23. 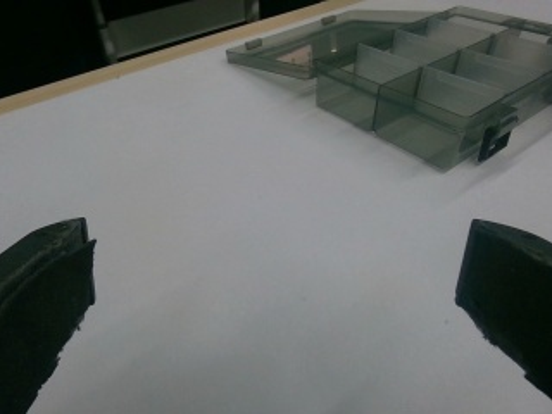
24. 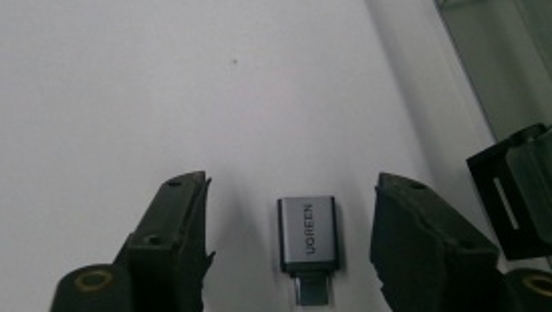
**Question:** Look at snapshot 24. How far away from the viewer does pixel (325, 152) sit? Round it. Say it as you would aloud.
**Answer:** twelve centimetres

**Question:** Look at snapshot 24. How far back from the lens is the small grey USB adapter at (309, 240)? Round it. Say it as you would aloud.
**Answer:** eleven centimetres

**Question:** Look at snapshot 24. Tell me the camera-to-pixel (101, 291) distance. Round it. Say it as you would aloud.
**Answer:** six centimetres

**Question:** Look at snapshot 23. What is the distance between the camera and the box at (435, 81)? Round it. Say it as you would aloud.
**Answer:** twenty-nine centimetres

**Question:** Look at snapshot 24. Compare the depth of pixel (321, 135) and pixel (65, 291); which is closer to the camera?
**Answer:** pixel (65, 291)

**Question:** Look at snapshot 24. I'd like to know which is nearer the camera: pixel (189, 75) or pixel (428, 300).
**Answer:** pixel (428, 300)

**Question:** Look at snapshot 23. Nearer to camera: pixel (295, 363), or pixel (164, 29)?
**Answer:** pixel (295, 363)

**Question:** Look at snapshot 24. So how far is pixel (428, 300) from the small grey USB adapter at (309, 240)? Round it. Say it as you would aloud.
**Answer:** four centimetres

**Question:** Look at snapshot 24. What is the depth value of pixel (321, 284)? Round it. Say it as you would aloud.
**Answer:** eleven centimetres

